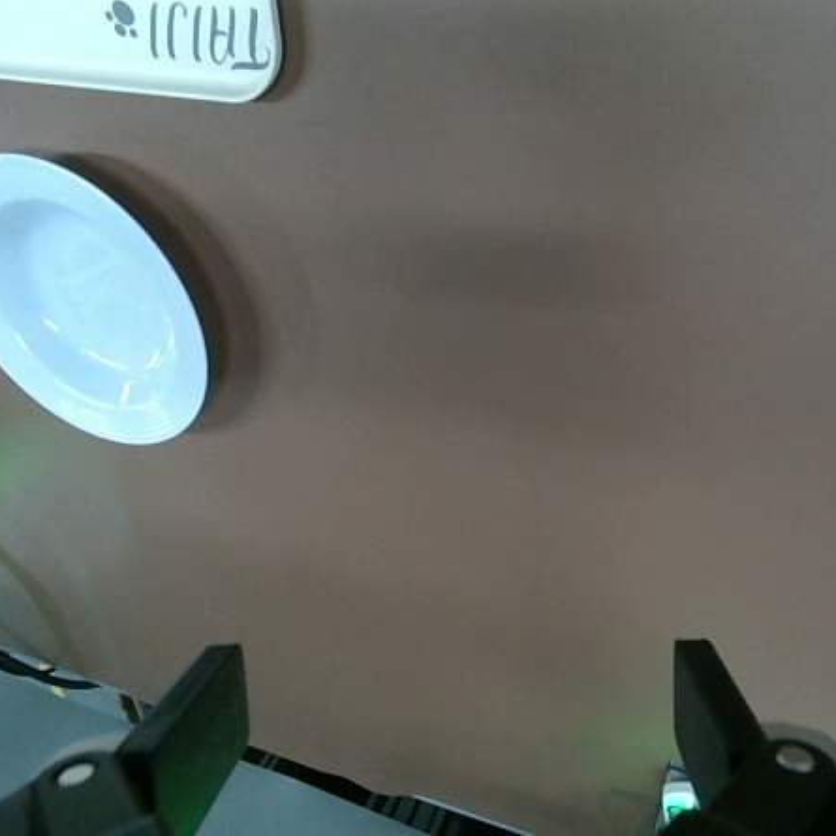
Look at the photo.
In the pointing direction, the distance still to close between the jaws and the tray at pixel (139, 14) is 27.3 cm.
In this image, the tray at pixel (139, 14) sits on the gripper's left.
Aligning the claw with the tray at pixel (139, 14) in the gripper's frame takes 19.5 cm left and 24.1 cm up.
